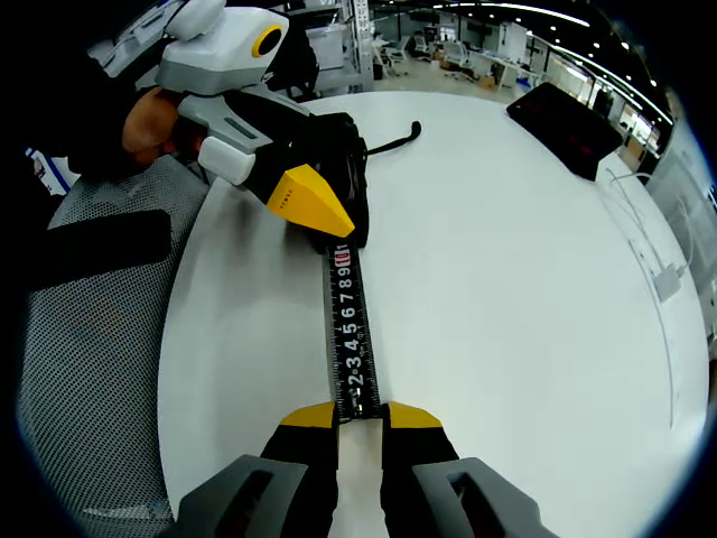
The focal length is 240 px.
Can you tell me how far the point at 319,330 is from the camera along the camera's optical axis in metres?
0.152

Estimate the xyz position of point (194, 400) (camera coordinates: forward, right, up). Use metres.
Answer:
(0.129, -0.123, -0.085)

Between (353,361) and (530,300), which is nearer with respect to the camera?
(353,361)

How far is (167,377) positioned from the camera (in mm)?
137

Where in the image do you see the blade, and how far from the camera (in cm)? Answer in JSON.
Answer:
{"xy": [348, 337], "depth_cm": 12.0}

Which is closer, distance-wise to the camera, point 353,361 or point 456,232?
point 353,361

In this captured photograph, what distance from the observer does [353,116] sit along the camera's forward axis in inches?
12.15

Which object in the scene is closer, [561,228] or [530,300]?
[530,300]

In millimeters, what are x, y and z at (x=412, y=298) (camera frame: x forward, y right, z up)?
(158, 35, -9)

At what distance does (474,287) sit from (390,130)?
0.244 metres

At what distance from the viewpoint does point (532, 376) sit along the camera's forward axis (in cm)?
12.4

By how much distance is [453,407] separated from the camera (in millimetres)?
123

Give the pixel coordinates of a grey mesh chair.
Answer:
(101, 337)

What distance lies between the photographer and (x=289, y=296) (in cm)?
16.5

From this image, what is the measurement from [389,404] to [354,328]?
0.139ft

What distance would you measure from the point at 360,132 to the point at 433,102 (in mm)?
207

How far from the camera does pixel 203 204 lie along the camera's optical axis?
0.234 m

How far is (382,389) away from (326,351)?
0.139 ft

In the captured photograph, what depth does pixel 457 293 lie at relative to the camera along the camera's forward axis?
0.157 meters
